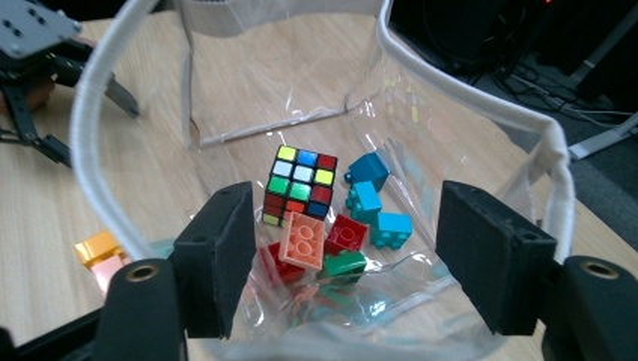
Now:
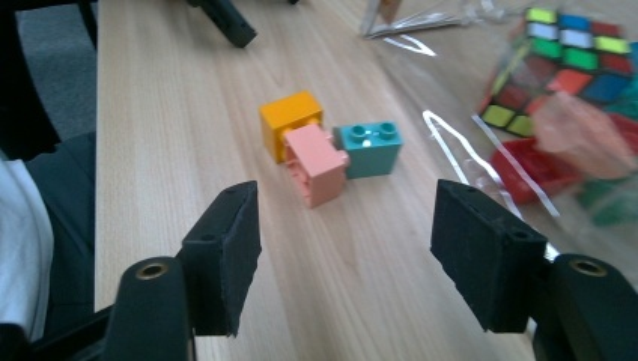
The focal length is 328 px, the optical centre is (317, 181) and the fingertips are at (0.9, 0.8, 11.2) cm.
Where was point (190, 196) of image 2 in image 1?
[20, 318]
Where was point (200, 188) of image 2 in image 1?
[30, 311]
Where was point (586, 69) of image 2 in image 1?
[300, 200]
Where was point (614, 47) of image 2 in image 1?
[325, 179]
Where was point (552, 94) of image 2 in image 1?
[291, 211]
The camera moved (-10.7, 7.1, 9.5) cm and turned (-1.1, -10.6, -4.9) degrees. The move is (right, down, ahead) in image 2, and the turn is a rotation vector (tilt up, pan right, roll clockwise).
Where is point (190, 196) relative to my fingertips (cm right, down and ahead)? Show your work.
Same point in image 1: (20, 318)
Lens distortion: small
Without the rotation = (20, 318) rotated by (1.1, 10.6, 4.9) degrees = (109, 273)
Shift in x = 109 - 190 = -81 px
Pixels from centre = 109 - 317 = -208 px
Depth = (focal length * move right - pixels from centre * move ahead) / shift = (328 * (-10.7) - (-208) * 9.5) / (-81) = (-3509.6 - (-1976)) / (-81) = -1533.6 / (-81) = 18.9 cm
Right of the camera = (x - centre x) * depth / focal length = (190 - 317) * 18.9 / 328 = -7.3 cm
Down from the camera = (y - centre y) * depth / focal length = (196 - 181) * 18.9 / 328 = 0.9 cm
From the fingertips = (right, down, depth) - fingertips = (-7.3, 0.9, 18.9) - (0.9, 0.8, 11.2) = (-8.2, 0.1, 7.7) cm
Between the fingers? no
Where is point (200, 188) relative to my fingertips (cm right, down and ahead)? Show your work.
Same point in image 1: (30, 311)
Lens distortion: small
Without the rotation = (30, 311) rotated by (1.1, 10.6, 4.9) degrees = (116, 269)
Shift in x = 116 - 200 = -84 px
Pixels from centre = 116 - 317 = -201 px
Depth = (focal length * move right - pixels from centre * move ahead) / shift = (328 * (-10.7) - (-201) * 9.5) / (-84) = (-3509.6 - (-1909.5)) / (-84) = -1600.1 / (-84) = 19.0 cm
Right of the camera = (x - centre x) * depth / focal length = (200 - 317) * 19.0 / 328 = -6.8 cm
Down from the camera = (y - centre y) * depth / focal length = (188 - 181) * 19.0 / 328 = 0.4 cm
From the fingertips = (right, down, depth) - fingertips = (-6.8, 0.4, 19.0) - (0.9, 0.8, 11.2) = (-7.7, -0.4, 7.8) cm
Between the fingers? no
